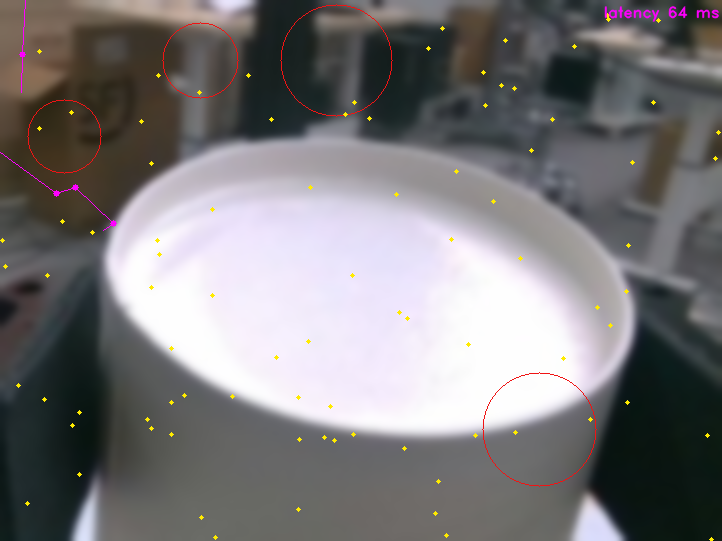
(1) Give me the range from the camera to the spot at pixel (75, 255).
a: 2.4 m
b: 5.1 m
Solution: a
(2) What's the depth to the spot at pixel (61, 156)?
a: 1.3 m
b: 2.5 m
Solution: b
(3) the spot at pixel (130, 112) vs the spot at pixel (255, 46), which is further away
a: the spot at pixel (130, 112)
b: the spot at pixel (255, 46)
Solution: a
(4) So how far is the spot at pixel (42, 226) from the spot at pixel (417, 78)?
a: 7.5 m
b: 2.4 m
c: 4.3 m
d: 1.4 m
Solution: b
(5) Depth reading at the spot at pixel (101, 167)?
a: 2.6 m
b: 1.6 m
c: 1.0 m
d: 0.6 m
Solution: a
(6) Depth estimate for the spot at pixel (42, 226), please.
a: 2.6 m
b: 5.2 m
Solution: a
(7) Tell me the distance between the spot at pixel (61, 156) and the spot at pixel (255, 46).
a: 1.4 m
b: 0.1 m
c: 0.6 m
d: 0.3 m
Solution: a
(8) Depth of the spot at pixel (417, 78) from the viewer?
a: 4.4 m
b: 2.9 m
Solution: a
